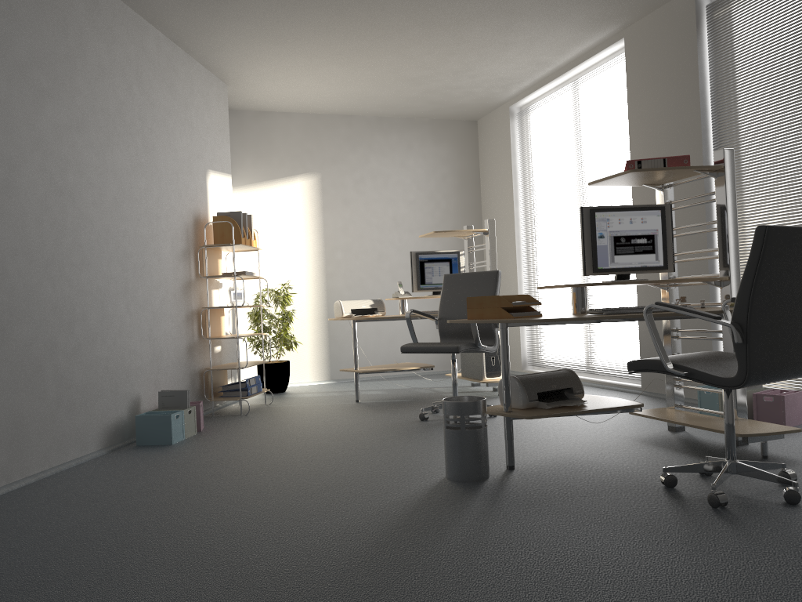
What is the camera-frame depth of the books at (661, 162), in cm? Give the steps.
Edges: (625, 165), (690, 160)
Actual span parallel to the image plane ≈ 35.8 cm
Span in pixels = √((690 - 625)² + (165 - 160)²) = 65 px
Focal length ≈ 690 px
Depth = focal length · actual span / span in pixels = 690 · 35.8 / 65 = 380.0 cm
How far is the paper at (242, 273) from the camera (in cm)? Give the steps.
Edges: (222, 274), (255, 273)
Actual span parallel to the image plane ≈ 28.6 cm
Span in pixels = √((255 - 222)² + (274 - 273)²) = 33 px
Depth = focal length · actual span / span in pixels = 690 · 28.6 / 33 = 598.0 cm
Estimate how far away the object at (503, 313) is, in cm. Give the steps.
Edges: (467, 314), (539, 312)
Actual span parallel to the image plane ≈ 37.0 cm
Span in pixels = √((539 - 467)² + (314 - 312)²) = 72 px
Depth = focal length · actual span / span in pixels = 690 · 37.0 / 72 = 354.6 cm
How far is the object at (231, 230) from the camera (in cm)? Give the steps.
Edges: (213, 230), (246, 230)
Actual span parallel to the image plane ≈ 27.9 cm
Span in pixels = 246 - 213 = 33 px
Depth = focal length · actual span / span in pixels = 690 · 27.9 / 33 = 583.4 cm
